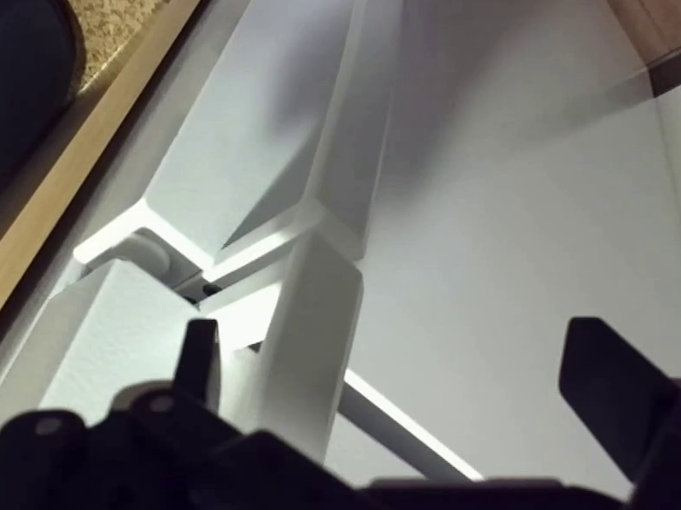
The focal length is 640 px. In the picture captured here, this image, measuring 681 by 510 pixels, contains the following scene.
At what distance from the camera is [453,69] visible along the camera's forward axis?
0.59 metres

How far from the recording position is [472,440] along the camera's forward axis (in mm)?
394

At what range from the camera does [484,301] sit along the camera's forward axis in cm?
47.3

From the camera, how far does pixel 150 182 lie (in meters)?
0.27

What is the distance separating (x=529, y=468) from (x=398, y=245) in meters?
0.17

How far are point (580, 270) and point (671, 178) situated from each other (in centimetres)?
59.9

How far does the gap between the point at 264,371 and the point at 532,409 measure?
1.100 ft

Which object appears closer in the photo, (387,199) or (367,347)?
(367,347)

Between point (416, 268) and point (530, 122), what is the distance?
0.35 m

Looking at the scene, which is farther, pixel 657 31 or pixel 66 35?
pixel 657 31

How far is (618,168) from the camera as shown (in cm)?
90.4

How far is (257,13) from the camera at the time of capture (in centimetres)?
36.2

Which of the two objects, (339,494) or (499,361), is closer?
(339,494)

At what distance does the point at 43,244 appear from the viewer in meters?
0.32

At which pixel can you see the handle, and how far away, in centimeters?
[315, 327], 20.4 centimeters

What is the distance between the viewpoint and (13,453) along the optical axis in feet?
0.31

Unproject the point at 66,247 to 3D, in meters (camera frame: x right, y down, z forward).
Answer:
(-0.140, -0.004, 0.315)

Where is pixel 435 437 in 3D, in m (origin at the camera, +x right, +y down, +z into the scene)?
(0.053, 0.103, 0.364)
